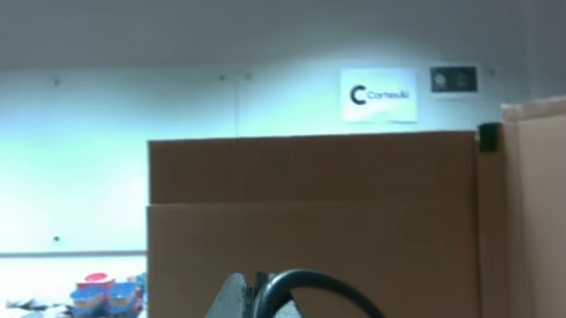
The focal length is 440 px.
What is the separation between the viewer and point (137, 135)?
230.3cm

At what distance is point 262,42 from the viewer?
235.4cm

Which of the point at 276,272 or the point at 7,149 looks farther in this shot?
the point at 7,149

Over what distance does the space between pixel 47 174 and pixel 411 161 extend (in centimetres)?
200.1

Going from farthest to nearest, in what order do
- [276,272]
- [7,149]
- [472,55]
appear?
[472,55] → [7,149] → [276,272]

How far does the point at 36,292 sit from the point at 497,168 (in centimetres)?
227.8

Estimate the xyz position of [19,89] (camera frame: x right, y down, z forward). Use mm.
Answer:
(-1405, -371, 2254)

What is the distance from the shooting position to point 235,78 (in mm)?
2349

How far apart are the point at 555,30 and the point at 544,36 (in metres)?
0.065

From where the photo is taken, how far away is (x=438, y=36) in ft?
7.919

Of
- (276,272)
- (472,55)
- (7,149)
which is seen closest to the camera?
(276,272)

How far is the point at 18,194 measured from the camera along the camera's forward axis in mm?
2261

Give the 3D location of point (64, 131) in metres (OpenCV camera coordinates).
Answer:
(-1.157, -0.145, 2.272)

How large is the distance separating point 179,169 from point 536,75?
223.7 cm

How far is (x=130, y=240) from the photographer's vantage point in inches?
90.79

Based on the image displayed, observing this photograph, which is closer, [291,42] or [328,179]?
[328,179]

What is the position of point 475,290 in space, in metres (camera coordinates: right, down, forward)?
(0.401, 0.272, 0.967)

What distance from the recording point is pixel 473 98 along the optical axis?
7.981 ft

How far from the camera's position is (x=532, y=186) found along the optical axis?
904mm

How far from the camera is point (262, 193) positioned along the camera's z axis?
3.113 feet

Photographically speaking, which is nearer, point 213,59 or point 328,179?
point 328,179

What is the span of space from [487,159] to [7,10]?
2440 millimetres

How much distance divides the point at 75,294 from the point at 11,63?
125.3 centimetres
